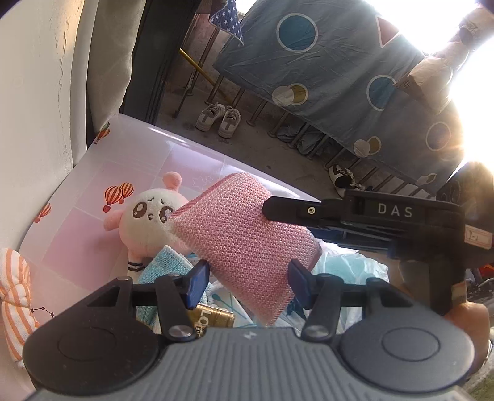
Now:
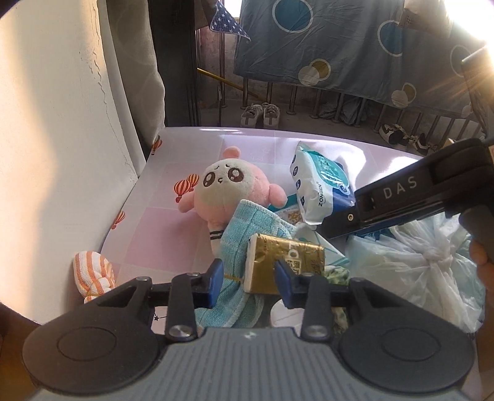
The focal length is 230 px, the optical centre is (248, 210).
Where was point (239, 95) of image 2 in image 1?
[208, 89]
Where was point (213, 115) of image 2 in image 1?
[174, 102]
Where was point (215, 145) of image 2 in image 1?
[160, 154]
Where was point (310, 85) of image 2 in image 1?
[280, 105]
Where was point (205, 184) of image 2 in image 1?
[135, 214]
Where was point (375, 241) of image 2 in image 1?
[285, 316]
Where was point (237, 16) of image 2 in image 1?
[243, 12]
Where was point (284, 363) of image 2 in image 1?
on the gripper
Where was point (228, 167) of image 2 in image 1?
[162, 204]
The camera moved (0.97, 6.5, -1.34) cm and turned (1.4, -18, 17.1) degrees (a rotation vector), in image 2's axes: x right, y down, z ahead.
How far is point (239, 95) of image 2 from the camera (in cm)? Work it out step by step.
Same point in image 1: (208, 89)
Lens distortion: too large to triangulate
Depth ~ 132.0 cm
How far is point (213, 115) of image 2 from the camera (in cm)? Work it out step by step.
Same point in image 1: (174, 102)
Lens distortion: too large to triangulate
Depth ~ 119.9 cm
